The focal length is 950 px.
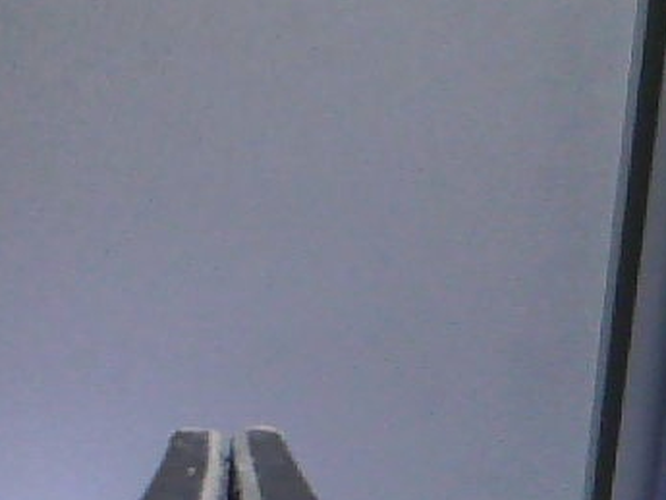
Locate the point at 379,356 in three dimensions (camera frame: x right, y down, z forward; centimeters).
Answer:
(2.6, 6.1, 54.7)

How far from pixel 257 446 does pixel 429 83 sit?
40.3 cm

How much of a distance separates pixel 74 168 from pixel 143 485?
0.197 metres

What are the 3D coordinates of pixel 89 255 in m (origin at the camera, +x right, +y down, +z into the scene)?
(-0.130, 0.003, 0.501)

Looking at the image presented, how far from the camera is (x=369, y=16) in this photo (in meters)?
0.477

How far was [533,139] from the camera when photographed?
51.3cm

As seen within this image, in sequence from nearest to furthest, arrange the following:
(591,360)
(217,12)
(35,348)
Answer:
(217,12), (35,348), (591,360)

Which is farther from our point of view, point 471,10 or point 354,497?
point 354,497

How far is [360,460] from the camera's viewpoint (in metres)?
0.569

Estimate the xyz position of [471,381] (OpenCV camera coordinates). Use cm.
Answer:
(7.9, 7.6, 56.1)

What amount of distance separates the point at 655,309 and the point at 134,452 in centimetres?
30.8

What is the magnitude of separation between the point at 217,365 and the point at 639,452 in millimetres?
261

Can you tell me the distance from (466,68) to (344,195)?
0.291ft

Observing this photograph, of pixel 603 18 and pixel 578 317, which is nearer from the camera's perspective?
pixel 603 18

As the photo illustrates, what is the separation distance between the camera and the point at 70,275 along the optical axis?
50.4cm

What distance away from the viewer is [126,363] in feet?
1.728

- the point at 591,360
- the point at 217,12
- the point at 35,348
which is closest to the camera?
the point at 217,12

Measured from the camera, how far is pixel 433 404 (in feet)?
1.847

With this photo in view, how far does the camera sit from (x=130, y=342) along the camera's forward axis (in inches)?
20.56

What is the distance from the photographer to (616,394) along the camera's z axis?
0.586 m

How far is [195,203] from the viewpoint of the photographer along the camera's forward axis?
1.639 ft

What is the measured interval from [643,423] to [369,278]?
0.194 meters

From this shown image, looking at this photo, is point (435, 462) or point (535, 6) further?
point (435, 462)
